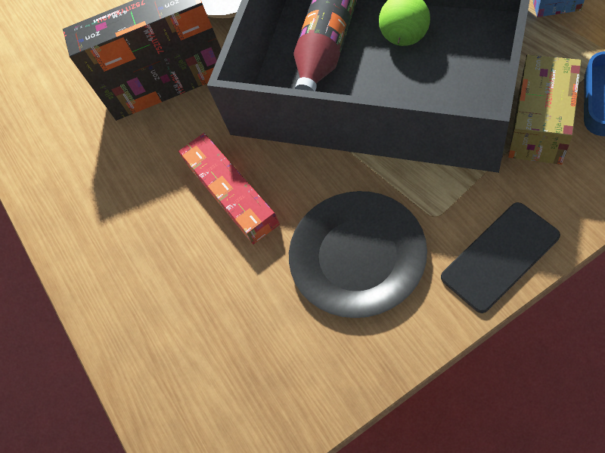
As for the spot at (223, 34) and the plate near (358, 254), the farther away is the spot at (223, 34).
Between the spot at (107, 5) and the box near (229, 188), the one that lies farther from the camera is the spot at (107, 5).
From where the picture was taken, the spot at (409, 53) is about 0.985 m away.
The estimated depth of the spot at (152, 59) from the camera is 0.952 m.
The camera is separated from the spot at (153, 93) by 1.012 m.
The estimated depth of the spot at (397, 11) from the camera is 0.932 m.
Straight-line distance, the box near (229, 188) to the plate near (358, 254): 0.204 m.
